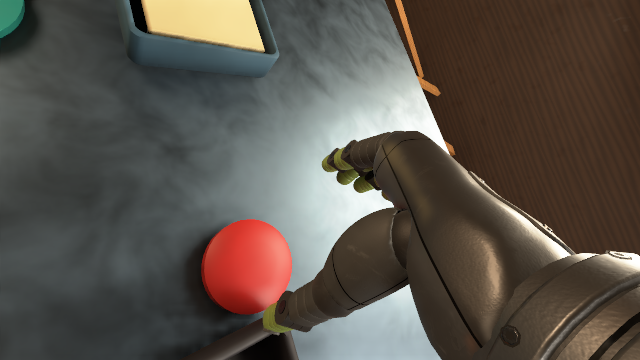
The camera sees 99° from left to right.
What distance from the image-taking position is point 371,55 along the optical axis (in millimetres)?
496

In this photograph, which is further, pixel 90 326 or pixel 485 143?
pixel 485 143

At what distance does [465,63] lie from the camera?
65.74 inches

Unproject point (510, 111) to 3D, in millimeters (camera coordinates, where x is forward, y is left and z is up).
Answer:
(1530, -1061, 382)

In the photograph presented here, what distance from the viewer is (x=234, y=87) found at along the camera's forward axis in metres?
0.304

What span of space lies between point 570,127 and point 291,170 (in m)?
1.655

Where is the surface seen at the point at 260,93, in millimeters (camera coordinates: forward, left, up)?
(322, 70, 101)

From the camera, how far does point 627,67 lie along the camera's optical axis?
118.5 cm

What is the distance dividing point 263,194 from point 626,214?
68.88 inches

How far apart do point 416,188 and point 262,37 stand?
0.969 ft

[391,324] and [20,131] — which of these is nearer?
[20,131]

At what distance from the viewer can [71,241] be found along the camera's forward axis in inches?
7.35

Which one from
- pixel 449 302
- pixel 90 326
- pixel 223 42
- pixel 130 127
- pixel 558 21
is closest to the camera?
pixel 449 302

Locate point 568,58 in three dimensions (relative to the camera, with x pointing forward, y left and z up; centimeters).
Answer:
(132.1, -119.6, 58.5)

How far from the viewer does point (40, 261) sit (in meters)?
0.175

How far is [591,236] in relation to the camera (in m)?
1.348

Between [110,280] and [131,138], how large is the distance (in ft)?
0.366

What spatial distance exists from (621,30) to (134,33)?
181.7cm

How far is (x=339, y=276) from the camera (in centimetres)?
10.7

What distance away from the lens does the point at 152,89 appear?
0.251m

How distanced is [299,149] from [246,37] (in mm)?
131

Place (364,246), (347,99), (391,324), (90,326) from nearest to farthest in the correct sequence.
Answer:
(364,246) → (90,326) → (391,324) → (347,99)

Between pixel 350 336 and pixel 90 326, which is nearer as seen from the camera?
pixel 90 326
